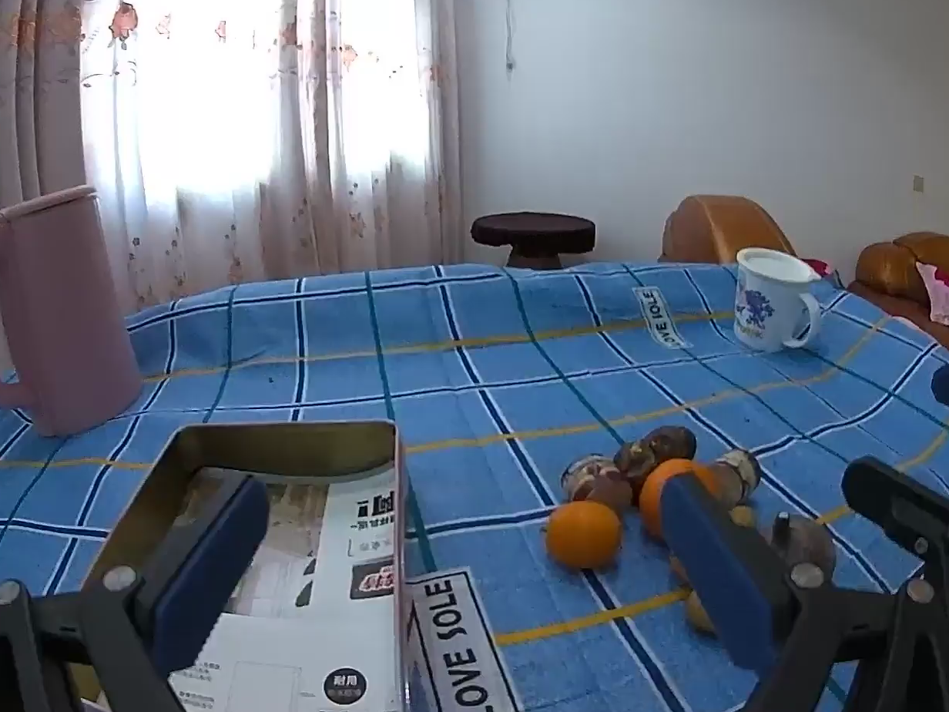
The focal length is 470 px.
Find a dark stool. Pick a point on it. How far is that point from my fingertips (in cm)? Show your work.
Where the fingertips would meet: pixel (460, 464), depth ≈ 13.1 cm
Dark stool: pixel (537, 237), depth ≈ 208.5 cm
Forward = object depth − fingertip depth = 208.5 − 13.1 = 195.4 cm
Right of the fingertips ≈ 34.4 cm
Down from the fingertips ≈ -50.8 cm
Total distance = √(forward² + right² + down²) = √(195.4² + 34.4² + (-50.8)²) = 204.8 cm
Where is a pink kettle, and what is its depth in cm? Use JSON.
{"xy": [66, 334], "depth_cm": 30.6}
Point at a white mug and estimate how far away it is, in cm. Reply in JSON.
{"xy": [772, 300], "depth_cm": 42.6}
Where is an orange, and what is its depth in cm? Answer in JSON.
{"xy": [584, 529], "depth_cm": 21.3}
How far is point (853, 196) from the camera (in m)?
1.872
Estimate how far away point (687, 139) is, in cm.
214.3
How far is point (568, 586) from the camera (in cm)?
20.9
